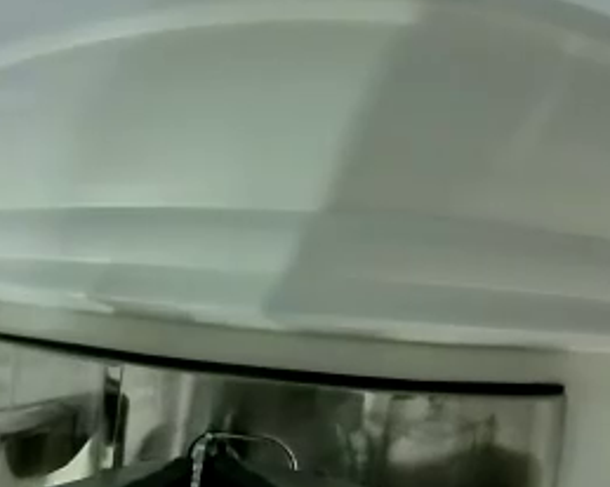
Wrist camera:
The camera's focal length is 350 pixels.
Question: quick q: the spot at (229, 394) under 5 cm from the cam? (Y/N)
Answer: N.

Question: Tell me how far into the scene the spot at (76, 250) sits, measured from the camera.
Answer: 10.4 cm.

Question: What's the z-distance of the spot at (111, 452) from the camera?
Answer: 10.3 cm.

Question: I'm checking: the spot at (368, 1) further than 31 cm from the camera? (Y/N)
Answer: N.

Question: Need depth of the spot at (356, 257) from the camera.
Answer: 11.6 cm.

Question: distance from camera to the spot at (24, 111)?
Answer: 10.5 cm.

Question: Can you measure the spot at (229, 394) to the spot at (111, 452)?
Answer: 5.1 cm.

